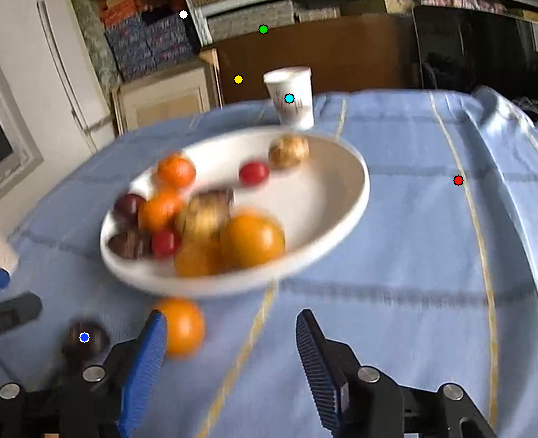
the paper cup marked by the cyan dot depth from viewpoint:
0.42 meters
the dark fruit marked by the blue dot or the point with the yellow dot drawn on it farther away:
The point with the yellow dot drawn on it
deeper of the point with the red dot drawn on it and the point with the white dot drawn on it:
The point with the white dot drawn on it
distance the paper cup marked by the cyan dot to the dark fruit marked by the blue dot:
0.39 meters
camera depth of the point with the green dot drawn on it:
1.12 meters
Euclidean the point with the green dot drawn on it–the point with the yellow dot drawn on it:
0.26 meters
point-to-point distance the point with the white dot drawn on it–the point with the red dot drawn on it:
1.46 meters
